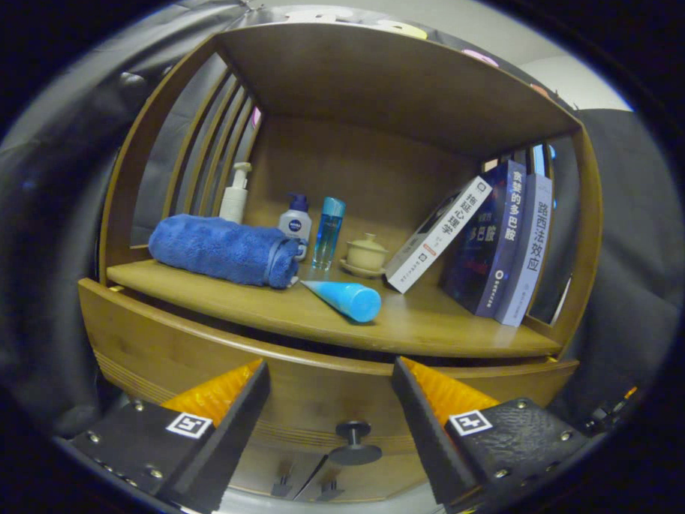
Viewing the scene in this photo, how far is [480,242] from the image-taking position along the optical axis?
1.140 feet

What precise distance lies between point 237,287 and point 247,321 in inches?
2.52

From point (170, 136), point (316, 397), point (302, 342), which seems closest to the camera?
point (316, 397)

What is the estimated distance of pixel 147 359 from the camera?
0.13m

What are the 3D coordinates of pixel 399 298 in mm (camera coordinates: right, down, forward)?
(78, 64, 325)

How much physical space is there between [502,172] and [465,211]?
10.1 centimetres

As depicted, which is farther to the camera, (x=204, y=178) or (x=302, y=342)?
(x=204, y=178)

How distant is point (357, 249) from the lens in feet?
1.37

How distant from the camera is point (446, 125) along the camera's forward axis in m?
0.39

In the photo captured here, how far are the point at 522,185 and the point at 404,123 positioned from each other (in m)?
0.28

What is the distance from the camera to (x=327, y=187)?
501 mm

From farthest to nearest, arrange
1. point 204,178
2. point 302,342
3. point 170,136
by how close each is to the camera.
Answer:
1. point 170,136
2. point 204,178
3. point 302,342

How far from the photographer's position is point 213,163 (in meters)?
0.34

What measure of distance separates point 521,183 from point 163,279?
1.554 feet

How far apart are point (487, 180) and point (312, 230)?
352mm

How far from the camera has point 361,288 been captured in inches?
7.77

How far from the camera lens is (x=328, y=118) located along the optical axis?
468 mm

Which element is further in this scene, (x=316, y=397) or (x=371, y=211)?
(x=371, y=211)

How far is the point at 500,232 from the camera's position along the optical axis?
0.29m

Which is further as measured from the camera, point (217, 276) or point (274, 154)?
point (274, 154)

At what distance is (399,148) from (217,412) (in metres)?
0.59

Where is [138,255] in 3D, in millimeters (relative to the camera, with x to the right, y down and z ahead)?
(-231, -7, 208)

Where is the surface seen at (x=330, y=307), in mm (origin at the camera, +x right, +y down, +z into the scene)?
(-11, 55, 231)
